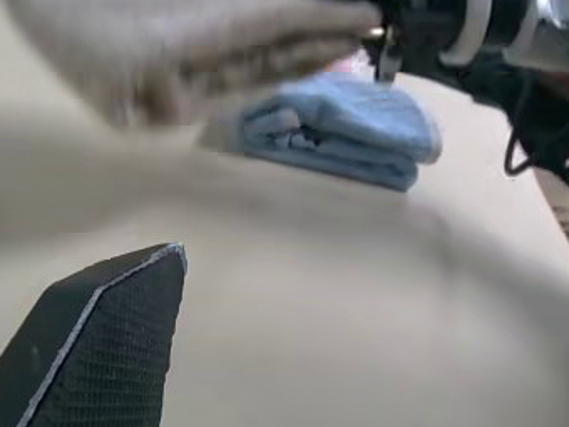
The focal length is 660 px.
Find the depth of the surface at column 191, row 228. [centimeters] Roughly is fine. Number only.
34
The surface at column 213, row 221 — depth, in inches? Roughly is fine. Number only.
14
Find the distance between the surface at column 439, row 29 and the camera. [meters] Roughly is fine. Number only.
0.33
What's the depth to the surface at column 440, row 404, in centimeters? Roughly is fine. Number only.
26
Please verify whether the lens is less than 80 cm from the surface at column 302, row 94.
Yes
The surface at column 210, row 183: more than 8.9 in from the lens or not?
Yes
